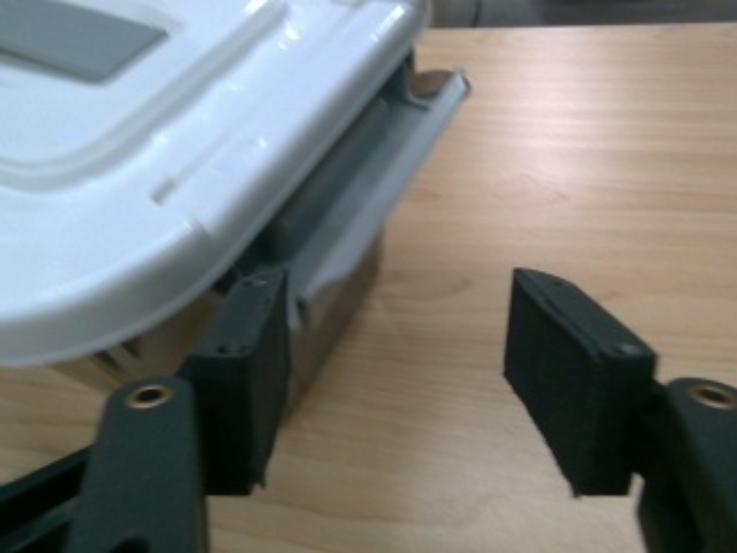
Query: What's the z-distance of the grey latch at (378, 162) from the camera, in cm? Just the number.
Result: 18.2
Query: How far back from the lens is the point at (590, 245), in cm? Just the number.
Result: 24.6
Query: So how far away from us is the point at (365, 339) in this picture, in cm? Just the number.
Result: 22.7
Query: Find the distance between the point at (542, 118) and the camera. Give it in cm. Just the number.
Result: 31.2
